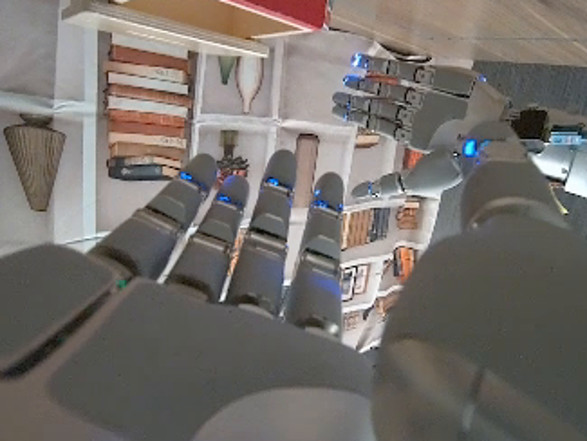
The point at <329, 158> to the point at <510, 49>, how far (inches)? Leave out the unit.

16.3

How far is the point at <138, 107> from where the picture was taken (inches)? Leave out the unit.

26.2

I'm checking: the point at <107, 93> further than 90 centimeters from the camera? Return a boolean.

false

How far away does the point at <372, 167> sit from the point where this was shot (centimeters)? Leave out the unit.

103.4

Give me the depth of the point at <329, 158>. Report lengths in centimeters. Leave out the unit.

93.8

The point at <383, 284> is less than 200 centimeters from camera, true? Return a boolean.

true

